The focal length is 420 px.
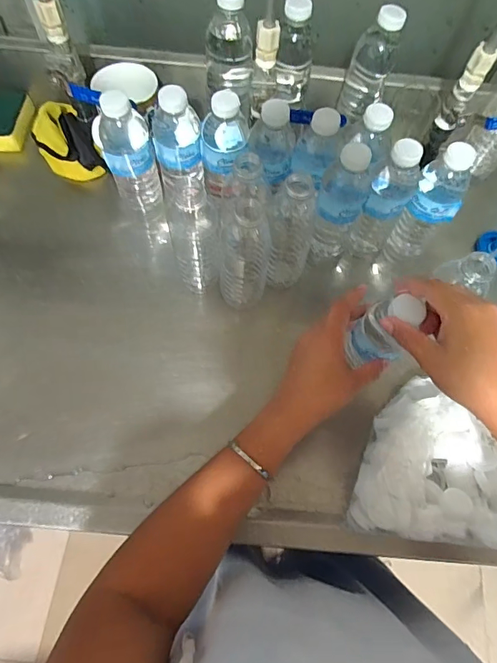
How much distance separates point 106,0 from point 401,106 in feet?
1.502

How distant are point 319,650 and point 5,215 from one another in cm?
65.2

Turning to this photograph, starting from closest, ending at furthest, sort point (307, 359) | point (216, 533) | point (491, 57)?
point (216, 533), point (307, 359), point (491, 57)

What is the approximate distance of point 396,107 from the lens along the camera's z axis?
61.0 centimetres

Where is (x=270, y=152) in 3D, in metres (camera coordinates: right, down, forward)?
(0.027, -0.217, 0.512)

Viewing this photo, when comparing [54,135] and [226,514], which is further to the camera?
[54,135]

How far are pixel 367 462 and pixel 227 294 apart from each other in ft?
0.880

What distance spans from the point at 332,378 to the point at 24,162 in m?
0.584

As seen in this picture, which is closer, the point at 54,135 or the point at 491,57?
the point at 491,57

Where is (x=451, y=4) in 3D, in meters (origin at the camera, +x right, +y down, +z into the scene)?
(0.285, -0.460, 0.592)

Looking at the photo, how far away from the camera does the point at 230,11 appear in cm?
49.8

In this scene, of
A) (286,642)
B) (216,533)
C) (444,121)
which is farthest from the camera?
(444,121)

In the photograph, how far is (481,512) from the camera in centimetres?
42.5

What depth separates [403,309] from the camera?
378 millimetres

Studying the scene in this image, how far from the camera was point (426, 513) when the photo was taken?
0.425m

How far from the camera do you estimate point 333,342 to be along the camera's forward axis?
39.9cm

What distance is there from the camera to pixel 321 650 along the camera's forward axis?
0.268 meters

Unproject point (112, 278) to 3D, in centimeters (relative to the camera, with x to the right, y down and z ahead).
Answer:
(-19.0, -7.5, 58.9)

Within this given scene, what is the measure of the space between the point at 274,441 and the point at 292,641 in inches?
6.03

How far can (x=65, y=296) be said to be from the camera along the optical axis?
57.6cm

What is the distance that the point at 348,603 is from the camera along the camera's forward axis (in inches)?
14.87

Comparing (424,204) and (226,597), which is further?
(424,204)

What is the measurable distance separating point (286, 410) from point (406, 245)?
13.11 inches
